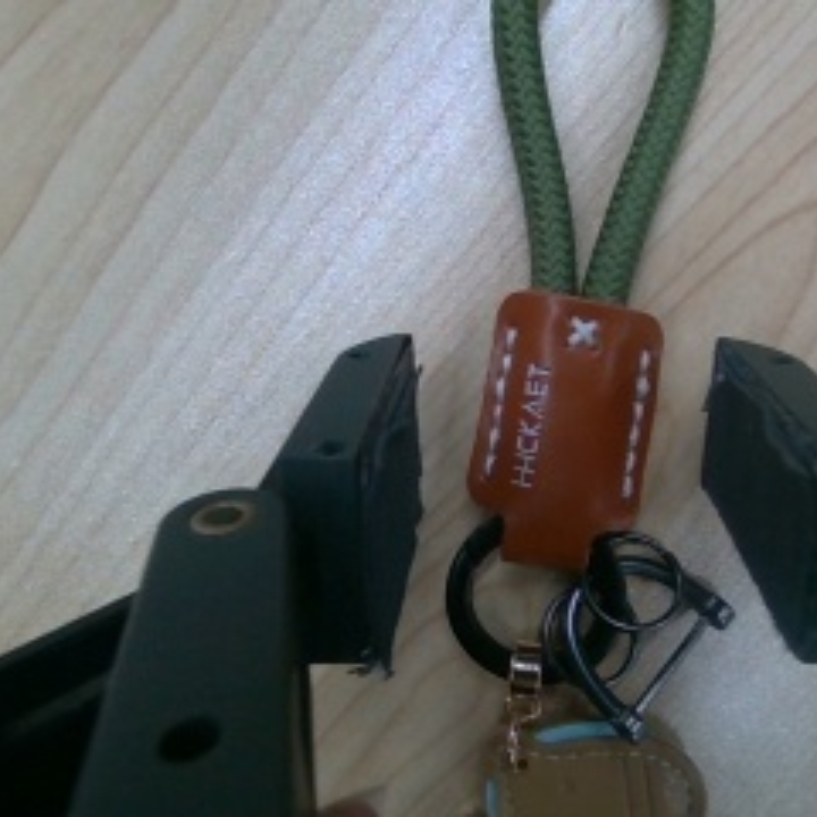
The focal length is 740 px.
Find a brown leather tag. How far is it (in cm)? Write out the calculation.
Location: (570, 399)
Edges: (541, 563), (584, 301)
Span in pixels = sqrt((584 - 541)**2 + (563 - 301)**2) = 266 px
Physical span ~ 3.9 cm
Distance = focal length * physical span / span in pixels = 740 * 3.9 / 266 = 10.8 cm
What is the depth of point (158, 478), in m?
0.12
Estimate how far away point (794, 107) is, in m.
0.12
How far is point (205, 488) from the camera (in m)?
0.12
